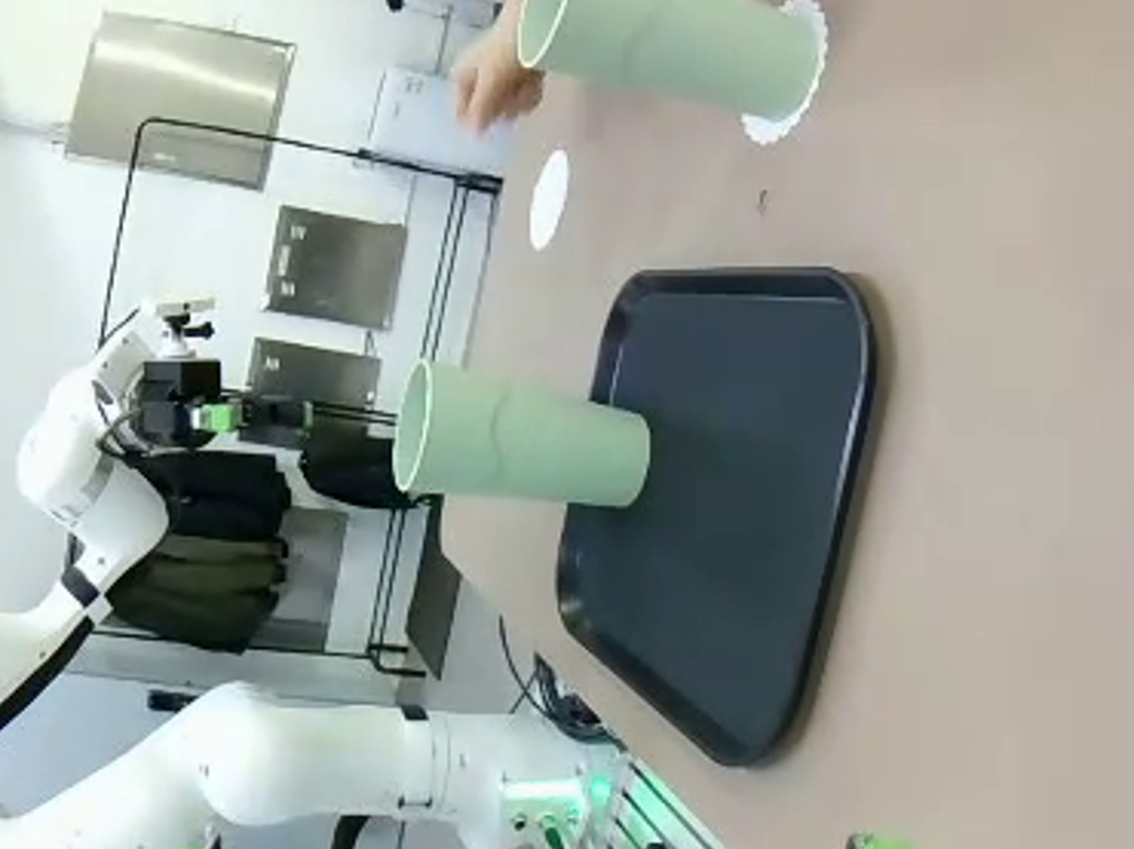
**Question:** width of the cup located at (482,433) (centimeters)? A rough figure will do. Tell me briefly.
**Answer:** For the cup located at (482,433), the width is 7 cm.

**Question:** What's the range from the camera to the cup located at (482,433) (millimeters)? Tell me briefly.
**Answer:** The depth of the cup located at (482,433) is 684 mm.

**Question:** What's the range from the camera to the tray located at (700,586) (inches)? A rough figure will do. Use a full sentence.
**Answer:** The camera sees the tray located at (700,586) at a depth of 25 in.

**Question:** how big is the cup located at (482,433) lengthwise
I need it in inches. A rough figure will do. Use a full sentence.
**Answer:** Based on the photo, the length of the cup located at (482,433) is estimated at 7 in.

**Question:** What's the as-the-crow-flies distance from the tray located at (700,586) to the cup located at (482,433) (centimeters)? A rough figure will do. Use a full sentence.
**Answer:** Going straight from the tray located at (700,586) to the cup located at (482,433) covers 16 cm.

